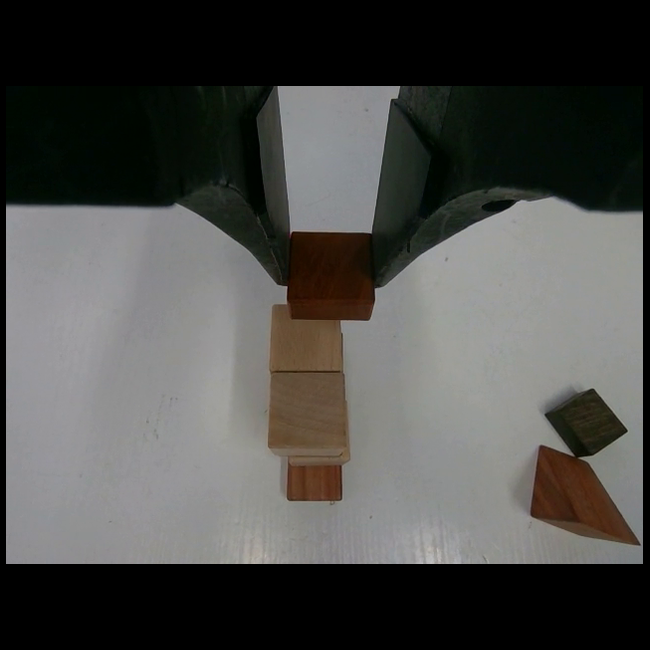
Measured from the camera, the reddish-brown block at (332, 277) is 13.5 cm away.
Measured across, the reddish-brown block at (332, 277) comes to 2.9 cm.
